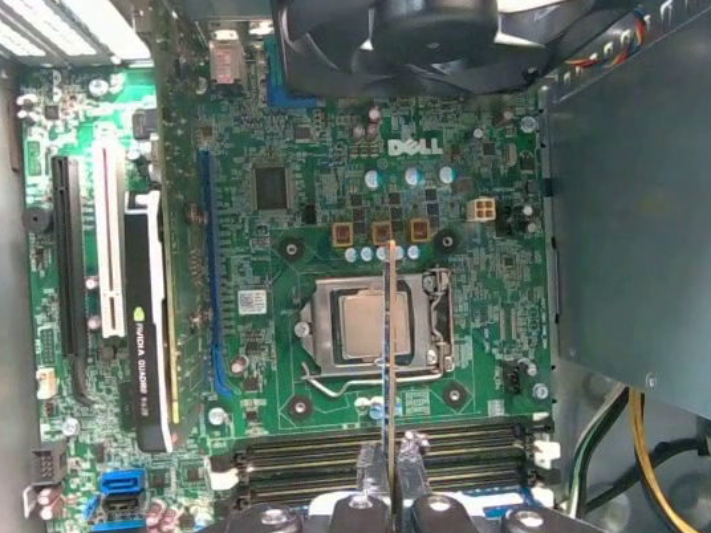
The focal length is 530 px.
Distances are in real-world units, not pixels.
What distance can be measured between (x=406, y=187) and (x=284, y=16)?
0.400 ft

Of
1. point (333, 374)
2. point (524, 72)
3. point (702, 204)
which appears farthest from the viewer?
point (333, 374)

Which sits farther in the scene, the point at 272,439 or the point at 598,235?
the point at 272,439

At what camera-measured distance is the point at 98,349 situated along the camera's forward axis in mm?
241

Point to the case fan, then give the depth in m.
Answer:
[464, 4], 0.138 m

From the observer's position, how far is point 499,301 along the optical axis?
259 millimetres

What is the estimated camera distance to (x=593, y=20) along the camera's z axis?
151 mm

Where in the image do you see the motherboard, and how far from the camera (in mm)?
(267, 202), 247 mm

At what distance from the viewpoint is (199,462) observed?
0.811 ft

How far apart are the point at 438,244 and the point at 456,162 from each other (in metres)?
0.041

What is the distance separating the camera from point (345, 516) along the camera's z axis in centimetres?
9.9

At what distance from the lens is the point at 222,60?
0.722 feet

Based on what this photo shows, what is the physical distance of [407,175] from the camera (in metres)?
0.247

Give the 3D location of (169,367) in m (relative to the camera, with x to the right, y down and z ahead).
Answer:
(-0.063, 0.034, 0.178)

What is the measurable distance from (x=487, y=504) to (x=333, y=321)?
0.109 metres

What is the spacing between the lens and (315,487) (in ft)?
0.808

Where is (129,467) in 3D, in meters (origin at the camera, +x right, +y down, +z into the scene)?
(-0.105, 0.094, 0.244)

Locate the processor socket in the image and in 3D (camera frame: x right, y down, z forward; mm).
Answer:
(372, 326), at (8, 28, 248)

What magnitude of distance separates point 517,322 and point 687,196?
10.6cm

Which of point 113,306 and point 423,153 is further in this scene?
point 423,153
